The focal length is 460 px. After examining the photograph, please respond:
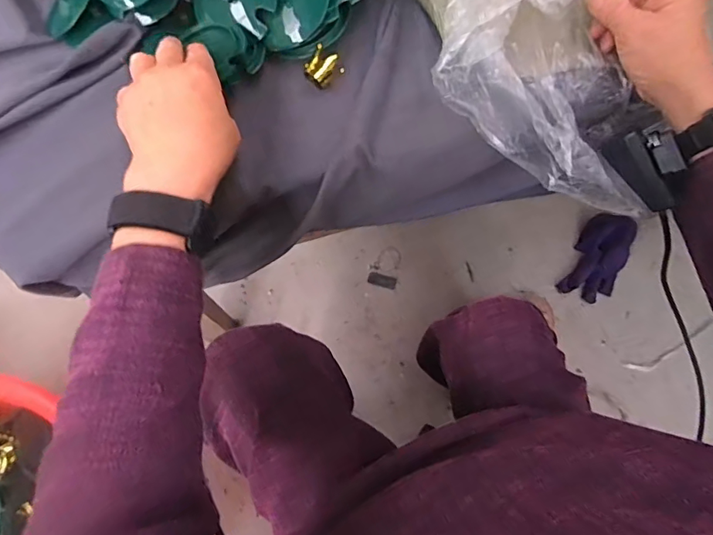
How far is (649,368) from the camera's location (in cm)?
76.7

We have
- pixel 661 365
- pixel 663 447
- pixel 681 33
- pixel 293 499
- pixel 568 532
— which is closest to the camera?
pixel 568 532

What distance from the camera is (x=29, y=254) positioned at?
0.362m

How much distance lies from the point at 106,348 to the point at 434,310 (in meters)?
0.633

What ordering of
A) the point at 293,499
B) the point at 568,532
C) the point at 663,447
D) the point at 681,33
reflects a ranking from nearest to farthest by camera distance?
the point at 568,532 < the point at 663,447 < the point at 681,33 < the point at 293,499

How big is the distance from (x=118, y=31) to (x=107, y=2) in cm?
4.3

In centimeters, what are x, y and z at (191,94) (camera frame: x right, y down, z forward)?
(-11.2, -11.7, 31.3)

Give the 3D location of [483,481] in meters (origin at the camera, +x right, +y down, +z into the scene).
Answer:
(0.084, 0.141, 0.305)

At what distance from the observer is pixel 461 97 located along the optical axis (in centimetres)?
38.3

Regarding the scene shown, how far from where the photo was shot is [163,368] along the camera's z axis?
263 mm

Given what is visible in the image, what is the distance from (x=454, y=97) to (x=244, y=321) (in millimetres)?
581

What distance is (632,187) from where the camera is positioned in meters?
0.378

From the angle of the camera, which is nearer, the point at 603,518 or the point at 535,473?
the point at 603,518

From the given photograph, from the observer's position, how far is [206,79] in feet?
1.052

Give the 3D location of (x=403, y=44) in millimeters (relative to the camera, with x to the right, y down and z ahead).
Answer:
(41, -195, 406)

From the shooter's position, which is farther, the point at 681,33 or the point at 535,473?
the point at 681,33

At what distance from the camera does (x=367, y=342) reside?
0.802m

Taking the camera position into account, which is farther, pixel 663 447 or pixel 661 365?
pixel 661 365

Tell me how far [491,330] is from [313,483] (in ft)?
0.671

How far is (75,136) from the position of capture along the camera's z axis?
38.8 centimetres

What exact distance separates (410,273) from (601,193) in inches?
19.58

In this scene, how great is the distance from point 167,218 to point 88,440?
128 millimetres

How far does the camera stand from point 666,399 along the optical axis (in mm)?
753
